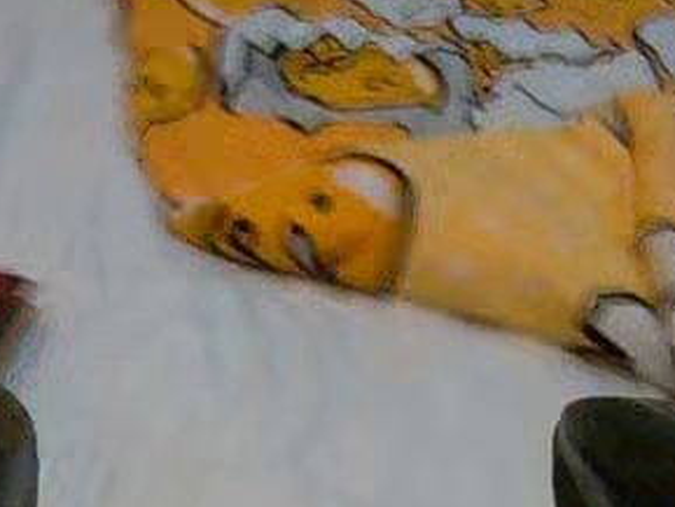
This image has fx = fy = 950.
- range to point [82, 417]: 32.7 cm
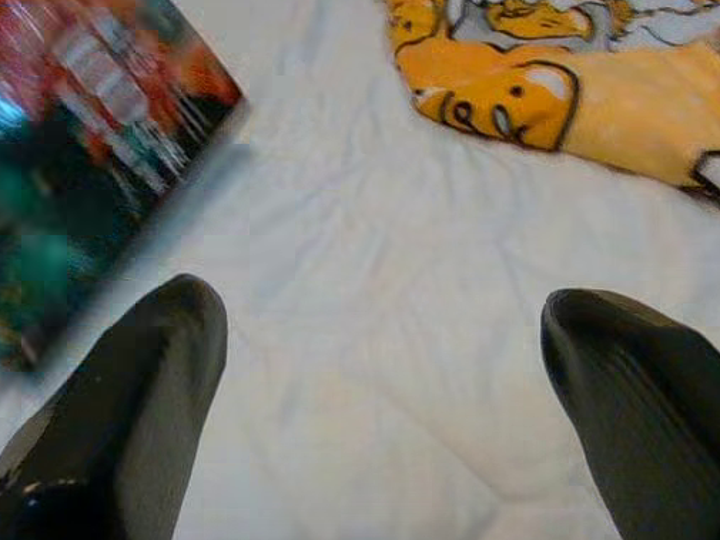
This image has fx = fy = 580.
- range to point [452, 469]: 23.6 cm
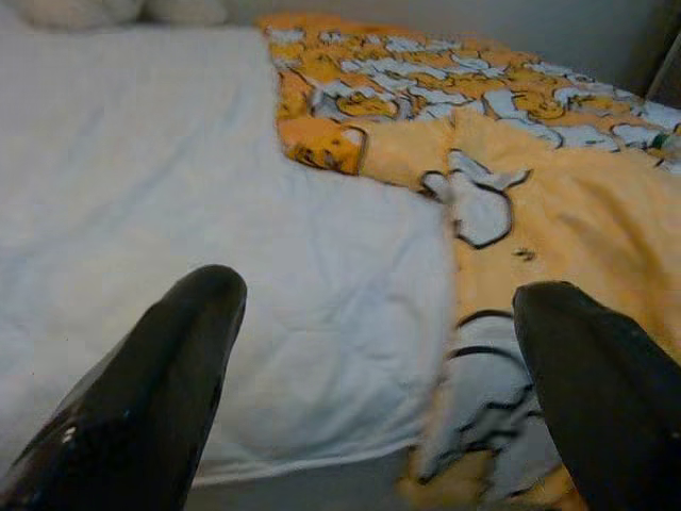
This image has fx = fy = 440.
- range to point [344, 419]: 33.7 cm
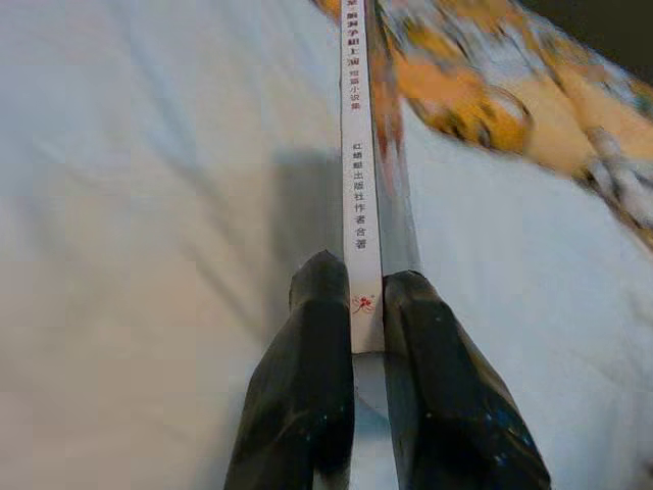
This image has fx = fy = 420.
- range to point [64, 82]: 26.8 cm
